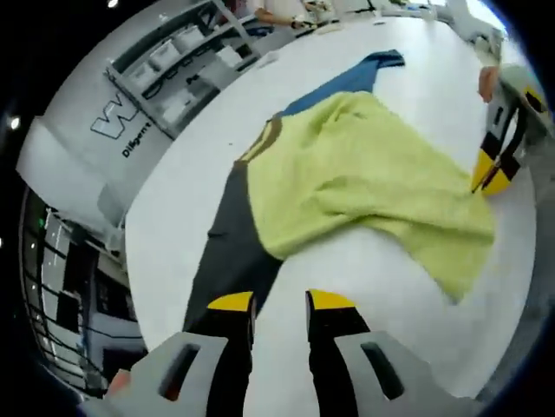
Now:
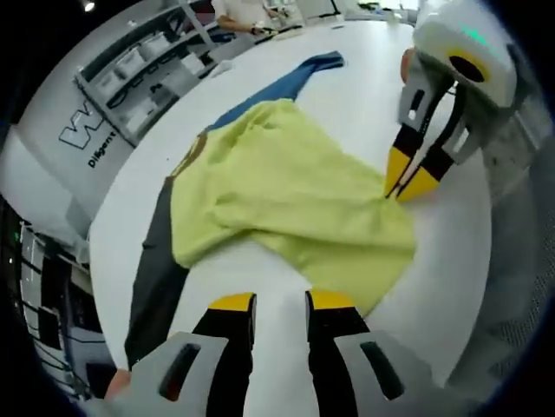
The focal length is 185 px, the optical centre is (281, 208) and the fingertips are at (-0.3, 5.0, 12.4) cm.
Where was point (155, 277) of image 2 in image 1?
[229, 269]
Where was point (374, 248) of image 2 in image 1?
[469, 234]
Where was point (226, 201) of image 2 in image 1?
[334, 186]
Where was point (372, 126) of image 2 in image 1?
[448, 125]
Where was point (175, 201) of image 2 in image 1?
[254, 187]
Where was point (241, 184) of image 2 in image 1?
[351, 169]
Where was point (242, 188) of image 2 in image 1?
[353, 172]
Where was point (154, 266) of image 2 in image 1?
[227, 257]
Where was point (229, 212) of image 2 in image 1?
[344, 197]
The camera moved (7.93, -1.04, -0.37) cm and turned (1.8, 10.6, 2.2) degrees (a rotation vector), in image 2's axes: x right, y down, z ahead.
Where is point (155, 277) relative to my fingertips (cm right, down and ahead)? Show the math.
Match in image 1: (229, 269)
Lens distortion: too large to triangulate
Depth ≈ 20.2 cm
Right of the camera ≈ -17.7 cm
Down from the camera ≈ 9.8 cm
From the fingertips = (right, down, depth) - fingertips = (-17.7, 9.8, 20.2) - (-0.3, 5.0, 12.4) = (-17.4, 4.8, 7.8) cm
Between the fingers? no
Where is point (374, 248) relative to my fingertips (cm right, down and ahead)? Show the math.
Match in image 1: (469, 234)
Lens distortion: too large to triangulate
Depth ≈ 13.3 cm
Right of the camera ≈ 7.5 cm
Down from the camera ≈ 3.2 cm
From the fingertips = (right, down, depth) - fingertips = (7.5, 3.2, 13.3) - (-0.3, 5.0, 12.4) = (7.8, -1.8, 0.9) cm
Between the fingers? no
